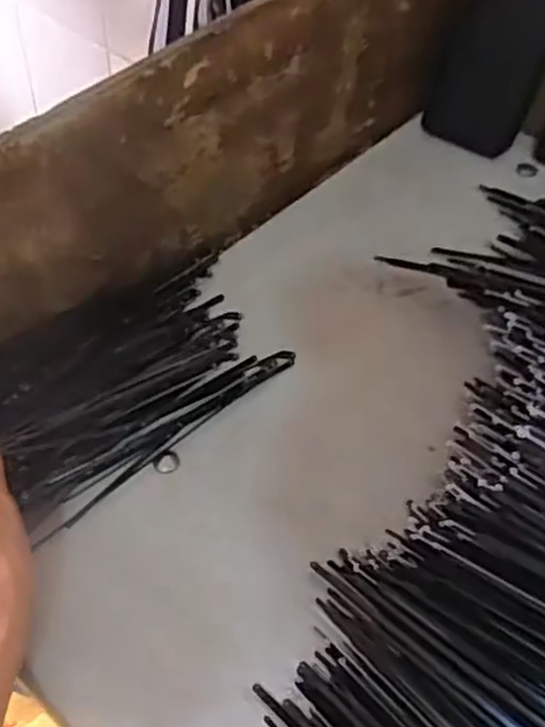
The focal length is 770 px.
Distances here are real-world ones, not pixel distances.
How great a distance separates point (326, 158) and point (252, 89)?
0.123 m

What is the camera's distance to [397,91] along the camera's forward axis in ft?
2.240

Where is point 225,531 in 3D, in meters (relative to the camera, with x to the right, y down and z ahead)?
(-0.027, 0.099, 0.440)

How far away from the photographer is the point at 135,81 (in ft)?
1.531

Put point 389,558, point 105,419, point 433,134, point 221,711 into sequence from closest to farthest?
1. point 221,711
2. point 389,558
3. point 105,419
4. point 433,134

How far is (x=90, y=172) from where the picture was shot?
0.468 meters

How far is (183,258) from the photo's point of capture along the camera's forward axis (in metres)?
0.578

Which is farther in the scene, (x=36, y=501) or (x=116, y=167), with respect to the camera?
(x=116, y=167)

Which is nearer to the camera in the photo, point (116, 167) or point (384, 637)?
point (384, 637)

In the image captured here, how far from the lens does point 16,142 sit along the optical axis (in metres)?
0.417

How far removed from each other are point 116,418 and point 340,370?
0.501ft

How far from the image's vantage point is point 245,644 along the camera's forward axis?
0.396 m

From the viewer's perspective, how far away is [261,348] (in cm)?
52.0

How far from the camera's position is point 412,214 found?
2.102 ft

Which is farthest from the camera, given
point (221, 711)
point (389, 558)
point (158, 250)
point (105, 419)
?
point (158, 250)

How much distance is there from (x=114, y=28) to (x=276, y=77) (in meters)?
0.564

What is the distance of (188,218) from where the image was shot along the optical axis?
564mm

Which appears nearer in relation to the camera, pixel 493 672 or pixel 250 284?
pixel 493 672

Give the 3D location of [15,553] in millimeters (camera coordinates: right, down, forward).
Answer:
(-127, 93, 357)

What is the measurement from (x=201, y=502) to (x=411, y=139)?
15.42 inches

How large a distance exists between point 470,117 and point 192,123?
0.273 metres

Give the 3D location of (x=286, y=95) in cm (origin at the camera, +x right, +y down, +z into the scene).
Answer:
(0.5, -18.0, 58.0)

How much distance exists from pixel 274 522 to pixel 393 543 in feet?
0.222
